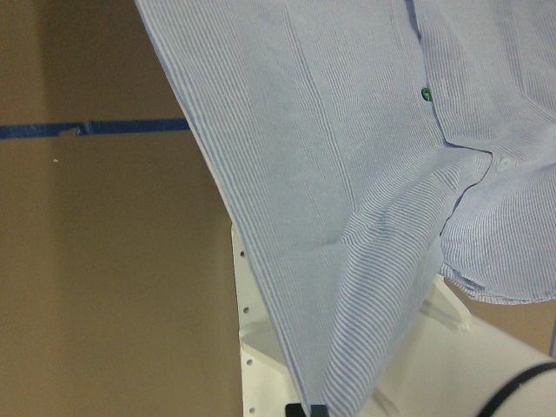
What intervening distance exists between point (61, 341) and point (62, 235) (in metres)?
0.08

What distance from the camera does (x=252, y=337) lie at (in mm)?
358

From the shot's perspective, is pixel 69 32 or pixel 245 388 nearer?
pixel 69 32

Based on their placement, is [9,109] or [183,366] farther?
[183,366]

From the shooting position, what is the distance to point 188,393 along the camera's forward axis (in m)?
0.35

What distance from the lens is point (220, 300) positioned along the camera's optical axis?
0.35m

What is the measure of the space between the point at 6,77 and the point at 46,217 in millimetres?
95

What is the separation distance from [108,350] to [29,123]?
7.14 inches

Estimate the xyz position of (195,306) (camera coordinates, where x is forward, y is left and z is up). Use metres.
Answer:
(0.346, 0.071, -0.082)

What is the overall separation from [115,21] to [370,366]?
27.1 cm

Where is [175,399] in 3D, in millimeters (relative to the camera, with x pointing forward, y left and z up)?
(352, 89, -164)

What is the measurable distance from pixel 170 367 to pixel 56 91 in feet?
0.77

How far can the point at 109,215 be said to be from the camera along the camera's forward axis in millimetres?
304

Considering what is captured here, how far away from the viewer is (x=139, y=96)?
29.5 centimetres

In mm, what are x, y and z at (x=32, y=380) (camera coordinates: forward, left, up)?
(305, 187, -129)

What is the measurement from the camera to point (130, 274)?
1.047 ft

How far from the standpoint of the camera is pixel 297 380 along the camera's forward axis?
160mm

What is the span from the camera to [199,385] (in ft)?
1.18

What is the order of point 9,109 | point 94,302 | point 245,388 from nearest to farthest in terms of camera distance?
point 9,109
point 94,302
point 245,388

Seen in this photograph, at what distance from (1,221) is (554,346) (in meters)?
0.63

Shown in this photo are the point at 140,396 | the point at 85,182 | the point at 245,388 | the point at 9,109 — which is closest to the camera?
the point at 9,109

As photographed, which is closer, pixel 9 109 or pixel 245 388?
pixel 9 109

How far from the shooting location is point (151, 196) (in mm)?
313
